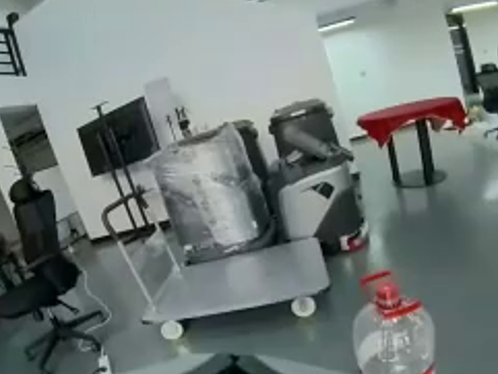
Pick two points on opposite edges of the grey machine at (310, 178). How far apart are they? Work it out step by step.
Actual size: about 56.1 cm
Endpoints: (267, 187), (350, 171)
Size in the image = sqrt((350 - 267)^2 + (187 - 171)^2) = 85 px
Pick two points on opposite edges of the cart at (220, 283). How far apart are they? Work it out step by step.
Actual size: about 110.2 cm
Endpoints: (124, 260), (315, 307)
Size in the image = sqrt((315 - 124)^2 + (307 - 260)^2) = 197 px
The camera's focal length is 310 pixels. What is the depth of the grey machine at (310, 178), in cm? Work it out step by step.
Depth = focal length * actual size / size in the image = 310 * 56.1 / 85 = 204.6 cm
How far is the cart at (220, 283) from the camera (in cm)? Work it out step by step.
Depth = focal length * actual size / size in the image = 310 * 110.2 / 197 = 173.4 cm
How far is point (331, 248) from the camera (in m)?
2.152
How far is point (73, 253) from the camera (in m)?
4.517
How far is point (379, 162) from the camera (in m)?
4.051
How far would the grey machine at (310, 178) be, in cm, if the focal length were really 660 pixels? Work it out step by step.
Depth = focal length * actual size / size in the image = 660 * 56.1 / 85 = 435.6 cm
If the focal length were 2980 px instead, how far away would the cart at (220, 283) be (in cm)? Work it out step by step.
Depth = focal length * actual size / size in the image = 2980 * 110.2 / 197 = 1667.0 cm
